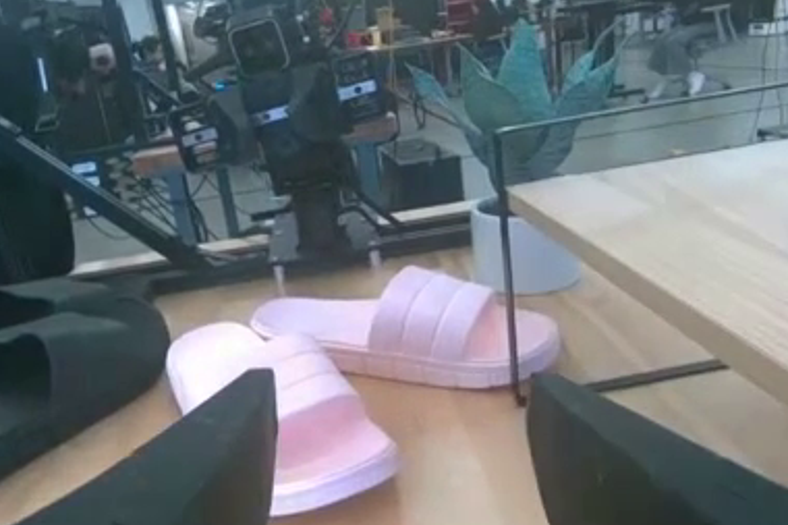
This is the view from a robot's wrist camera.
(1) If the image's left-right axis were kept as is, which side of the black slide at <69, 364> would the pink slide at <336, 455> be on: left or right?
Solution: right
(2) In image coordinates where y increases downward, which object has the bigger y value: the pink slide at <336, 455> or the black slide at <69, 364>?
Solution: the pink slide
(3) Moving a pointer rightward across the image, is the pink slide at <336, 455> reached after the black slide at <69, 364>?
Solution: yes
